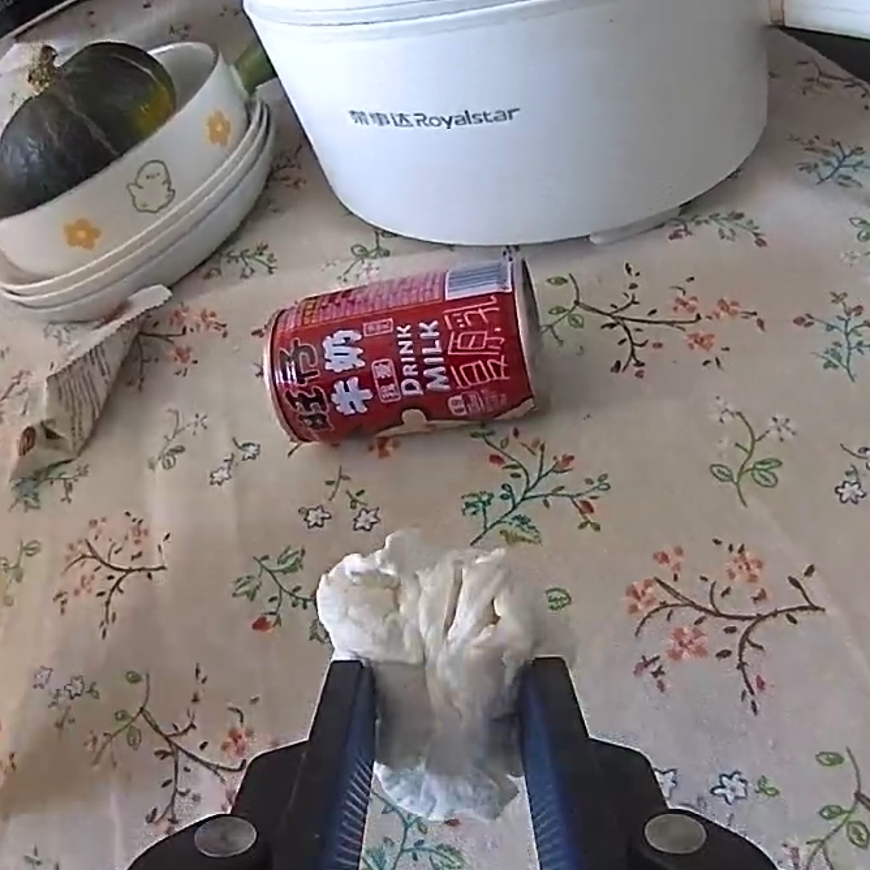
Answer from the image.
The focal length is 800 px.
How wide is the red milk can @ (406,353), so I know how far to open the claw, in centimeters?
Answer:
4.9 cm
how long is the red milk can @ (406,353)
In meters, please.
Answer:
0.086 m
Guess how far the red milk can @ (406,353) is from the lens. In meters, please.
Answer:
0.240 m
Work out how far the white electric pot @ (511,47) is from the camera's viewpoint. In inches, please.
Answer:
9.0 in
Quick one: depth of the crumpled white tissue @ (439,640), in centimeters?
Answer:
11.2 cm
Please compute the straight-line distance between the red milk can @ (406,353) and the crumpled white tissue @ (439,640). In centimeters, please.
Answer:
14.2 cm
